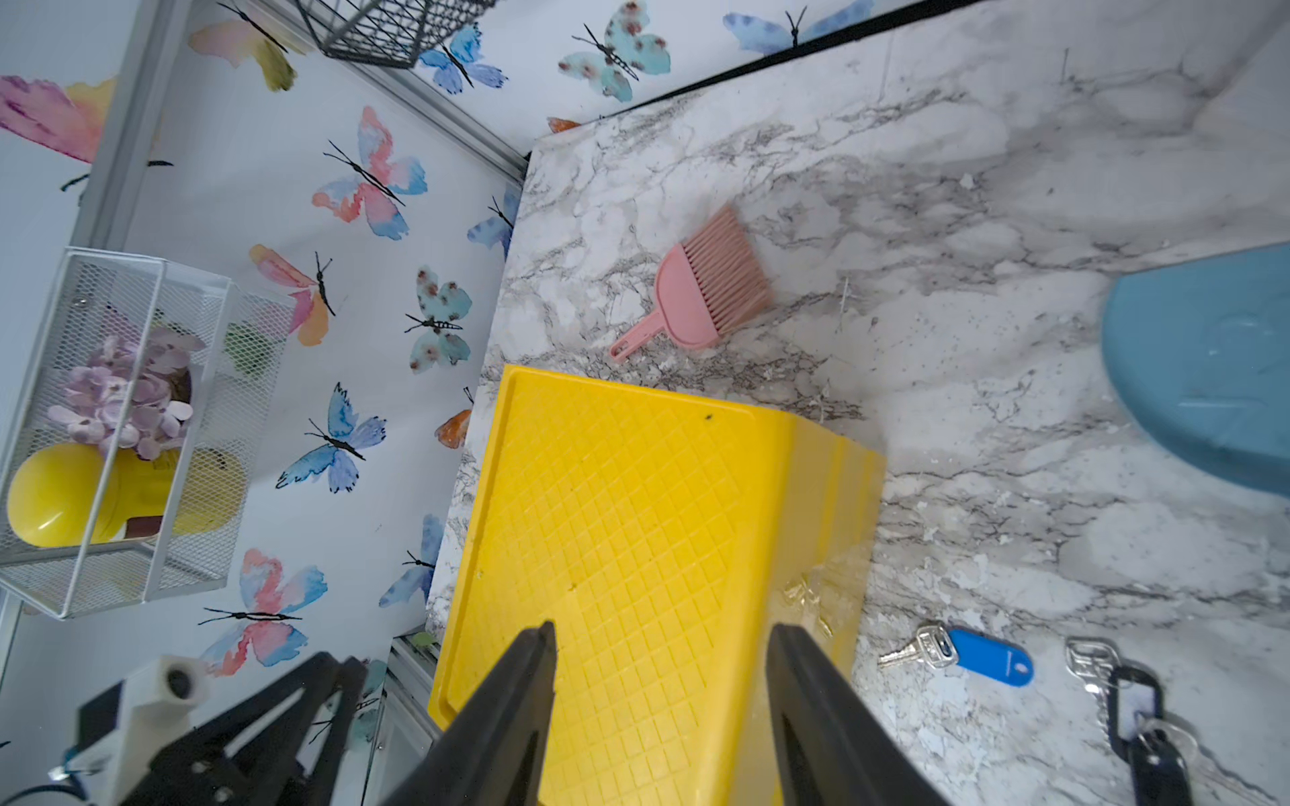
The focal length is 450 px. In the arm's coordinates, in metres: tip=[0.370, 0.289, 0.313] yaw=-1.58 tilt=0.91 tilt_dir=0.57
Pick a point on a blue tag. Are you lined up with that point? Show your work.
Blue tag: pixel (987, 656)
Spot straight below the gripper: (884, 566)
Error right in the picture ≈ 0.055 m
Error up in the picture ≈ -0.049 m
Picture right, in the arm's axes = (cos(yaw), sin(yaw)) = (cos(-1.58), sin(-1.58)) = (-0.009, -1.000)
Picture up, in the arm's axes = (-sin(yaw), cos(yaw)) = (1.000, -0.009)
Move = error right · picture right + error up · picture up = 0.055 · (-0.009, -1.000) + (-0.049) · (1.000, -0.009) = (-0.049, -0.055) m
Goal = tip + move = (0.370, 0.289) + (-0.049, -0.055) = (0.321, 0.234) m
Length of the move = √((-0.049)² + (-0.055)²) = 0.074 m
Lined up (within 0.02 m)? 0.074 ≥ 0.02, so no
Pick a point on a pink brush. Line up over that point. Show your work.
Pink brush: pixel (709, 283)
Spot straight below the gripper: (884, 566)
Error right in the picture ≈ -0.129 m
Error up in the picture ≈ 0.249 m
Picture right, in the arm's axes = (cos(yaw), sin(yaw)) = (cos(-1.58), sin(-1.58)) = (-0.009, -1.000)
Picture up, in the arm's axes = (-sin(yaw), cos(yaw)) = (1.000, -0.009)
Move = error right · picture right + error up · picture up = -0.129 · (-0.009, -1.000) + 0.249 · (1.000, -0.009) = (0.250, 0.127) m
Goal = tip + move = (0.370, 0.289) + (0.250, 0.127) = (0.620, 0.416) m
Length of the move = √(0.250² + 0.127²) = 0.280 m
Lined up before the move (within 0.02 m)? 0.280 ≥ 0.02, so no
